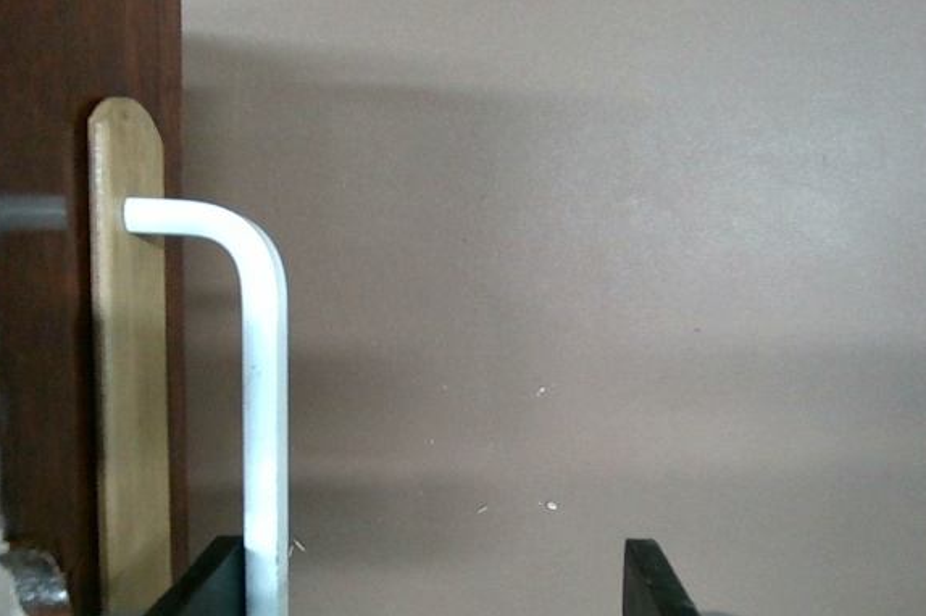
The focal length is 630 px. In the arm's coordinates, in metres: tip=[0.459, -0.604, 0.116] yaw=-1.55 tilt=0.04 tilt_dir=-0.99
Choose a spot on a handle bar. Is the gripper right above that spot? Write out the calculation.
Handle bar: at (266, 431)
Spot straight below the gripper: (449, 455)
Offset right in the image ≈ -0.036 m
Offset up in the image ≈ 0.045 m
Image right, in the arm's axes = (cos(yaw), sin(yaw)) = (cos(-1.55), sin(-1.55)) = (0.021, -1.000)
Image up, in the arm's axes = (-sin(yaw), cos(yaw)) = (1.000, 0.021)
Move = offset right * image right + offset up * image up = -0.036 * (0.021, -1.000) + 0.045 * (1.000, 0.021) = (0.044, 0.037) m
New position = tip + move = (0.459, -0.604) + (0.044, 0.037) = (0.503, -0.567) m
Distance to move = sqrt(0.044^2 + 0.037^2) = 0.057 m
Lined up (within 0.02 m)? 0.057 >= 0.02, so no
